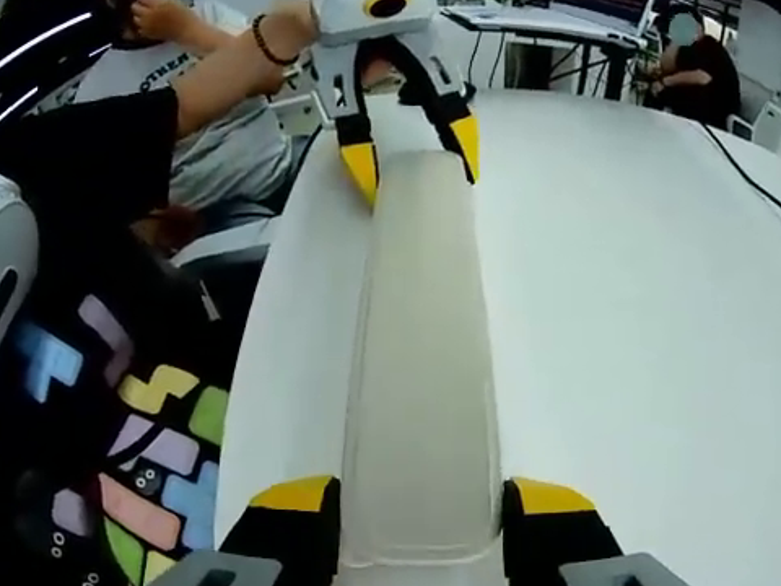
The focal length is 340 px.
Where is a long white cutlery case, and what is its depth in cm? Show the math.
Location: (425, 384)
Endpoints: (355, 358), (490, 358)
Span in the image = 490 - 355 = 135 px
Actual span ~ 5.3 cm
Depth = focal length * actual span / span in the image = 340 * 5.3 / 135 = 13.3 cm
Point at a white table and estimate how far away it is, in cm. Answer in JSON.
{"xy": [689, 344], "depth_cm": 15.9}
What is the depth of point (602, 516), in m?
0.12
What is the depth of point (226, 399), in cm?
20.0
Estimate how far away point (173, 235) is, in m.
0.39
